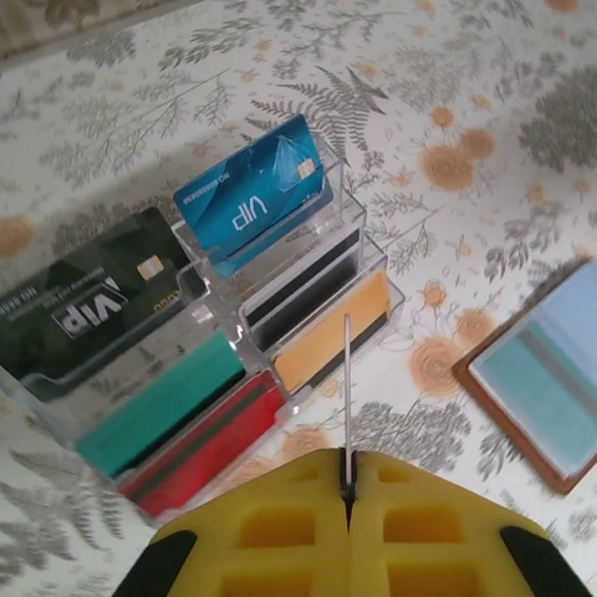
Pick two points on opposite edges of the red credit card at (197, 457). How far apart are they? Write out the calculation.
Actual size ≈ 9.3 cm
Edge pixels: (139, 505), (280, 389)
Apparent size = sqrt((280 - 139)^2 + (505 - 389)^2) = 183 px
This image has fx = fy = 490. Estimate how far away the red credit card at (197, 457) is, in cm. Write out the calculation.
Distance from the camera = focal length * actual size / apparent size = 490 * 9.3 / 183 = 24.9 cm
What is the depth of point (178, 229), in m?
0.240
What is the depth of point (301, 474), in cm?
8.0
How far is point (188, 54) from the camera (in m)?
0.418
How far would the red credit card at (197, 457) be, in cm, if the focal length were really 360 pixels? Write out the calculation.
Distance from the camera = focal length * actual size / apparent size = 360 * 9.3 / 183 = 18.3 cm
